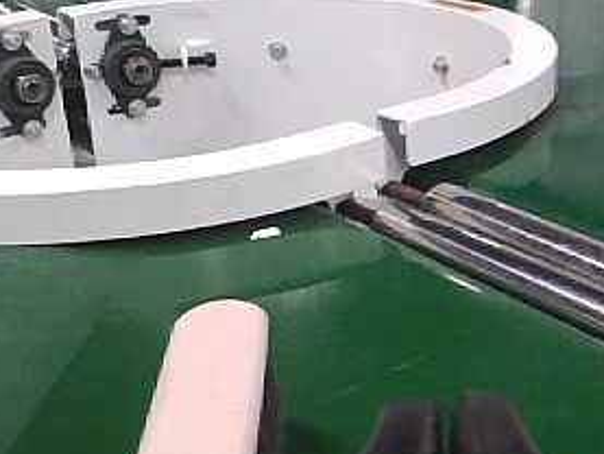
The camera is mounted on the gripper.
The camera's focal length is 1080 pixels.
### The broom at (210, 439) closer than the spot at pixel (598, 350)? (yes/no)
yes

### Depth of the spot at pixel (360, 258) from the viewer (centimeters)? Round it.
approximately 60 centimeters

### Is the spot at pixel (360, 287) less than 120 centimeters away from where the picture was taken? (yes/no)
yes

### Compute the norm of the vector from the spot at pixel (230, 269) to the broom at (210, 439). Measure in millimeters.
approximately 259 millimeters

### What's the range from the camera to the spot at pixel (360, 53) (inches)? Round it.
approximately 44 inches

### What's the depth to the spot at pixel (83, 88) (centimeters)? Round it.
approximately 114 centimeters

